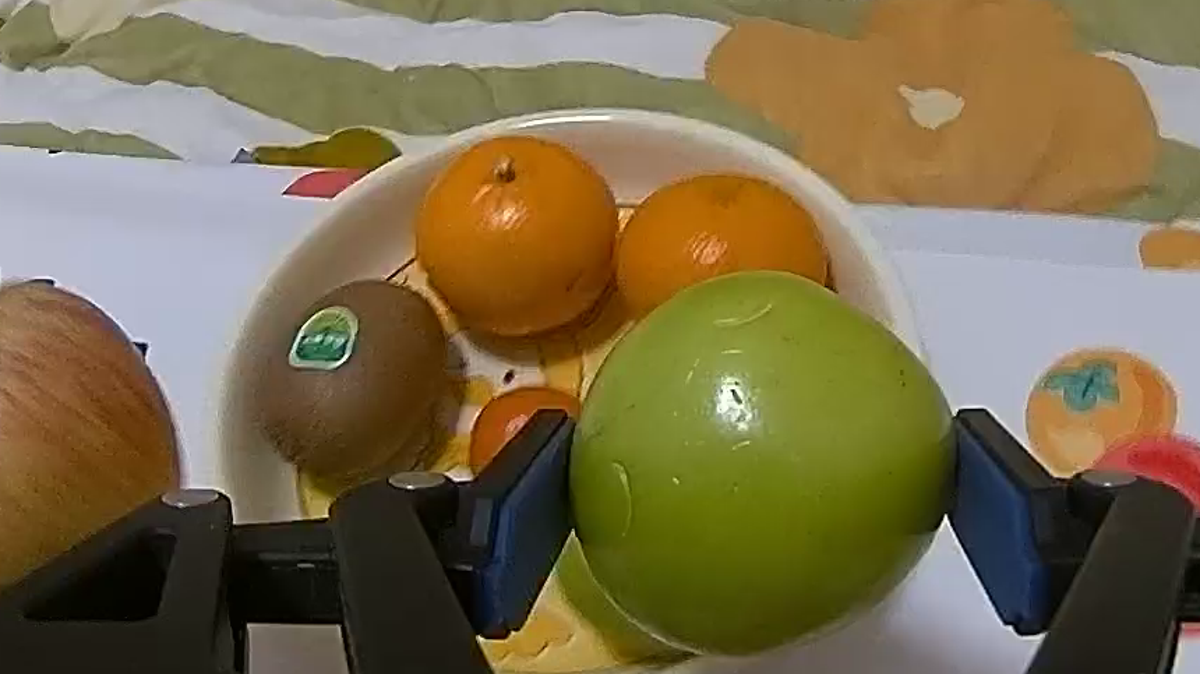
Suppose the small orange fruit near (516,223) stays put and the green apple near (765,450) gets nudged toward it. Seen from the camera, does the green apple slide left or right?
left

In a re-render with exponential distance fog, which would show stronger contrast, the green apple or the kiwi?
the green apple

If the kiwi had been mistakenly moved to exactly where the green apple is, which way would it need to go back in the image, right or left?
left

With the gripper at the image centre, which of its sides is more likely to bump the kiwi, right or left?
left

